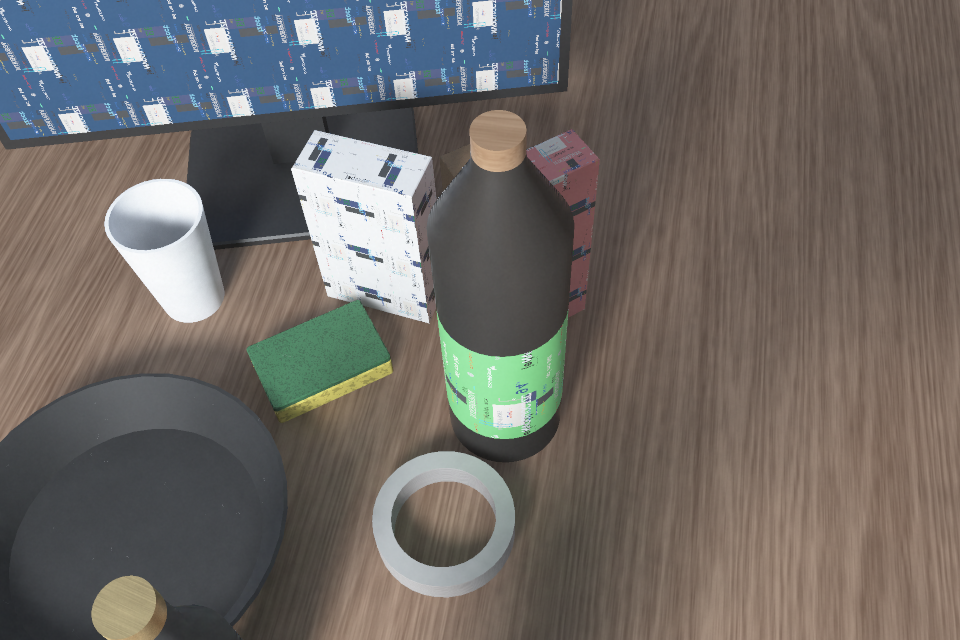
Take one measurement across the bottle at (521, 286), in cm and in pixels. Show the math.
True size: about 8.2 cm
Edges: (434, 286), (569, 286)
Size in the image = 569 - 434 = 135 px
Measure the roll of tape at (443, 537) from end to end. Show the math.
True size: about 10.6 cm
Edges: (443, 451), (443, 596)
Size in the image = 596 - 451 = 145 px
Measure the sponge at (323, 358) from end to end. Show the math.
True size: about 9.9 cm
Edges: (263, 385), (377, 334)
Size in the image = sqrt((377 - 263)^2 + (385 - 334)^2) = 125 px
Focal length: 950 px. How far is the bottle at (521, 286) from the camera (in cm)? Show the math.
Depth = focal length * true size / size in the image = 950 * 8.2 / 135 = 57.7 cm
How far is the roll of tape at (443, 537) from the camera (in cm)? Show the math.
Depth = focal length * true size / size in the image = 950 * 10.6 / 145 = 69.4 cm
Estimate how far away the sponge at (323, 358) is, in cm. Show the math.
Depth = focal length * true size / size in the image = 950 * 9.9 / 125 = 75.2 cm
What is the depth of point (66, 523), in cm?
71.5
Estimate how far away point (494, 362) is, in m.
0.613
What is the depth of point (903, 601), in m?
0.666
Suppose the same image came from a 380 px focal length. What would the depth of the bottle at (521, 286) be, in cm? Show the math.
Depth = focal length * true size / size in the image = 380 * 8.2 / 135 = 23.1 cm
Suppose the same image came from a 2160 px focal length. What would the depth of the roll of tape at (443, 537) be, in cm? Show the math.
Depth = focal length * true size / size in the image = 2160 * 10.6 / 145 = 157.9 cm
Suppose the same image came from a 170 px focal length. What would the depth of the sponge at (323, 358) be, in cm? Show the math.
Depth = focal length * true size / size in the image = 170 * 9.9 / 125 = 13.5 cm
